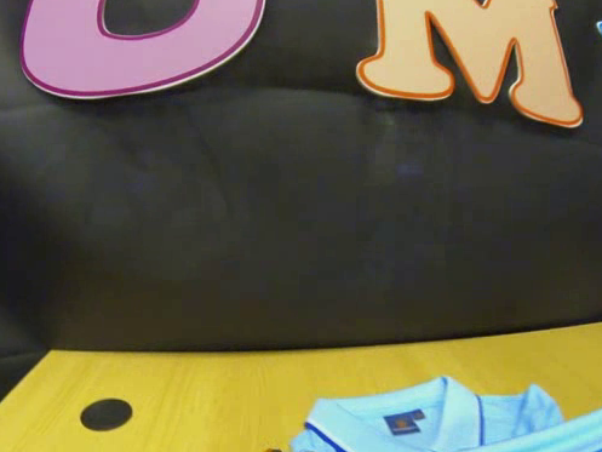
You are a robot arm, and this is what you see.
Between the spot at pixel (361, 429) and the spot at pixel (379, 401), the lens is nearest to the spot at pixel (361, 429).
The estimated depth of the spot at pixel (388, 160) from the camera is 40 cm.
When the spot at pixel (474, 332) and the spot at pixel (290, 43) are compared by camera distance, the farther is the spot at pixel (474, 332).
The distance from the camera to the spot at pixel (503, 136) is 41 cm.
Seen from the camera, the spot at pixel (188, 411) lies at a depth of 30 cm.
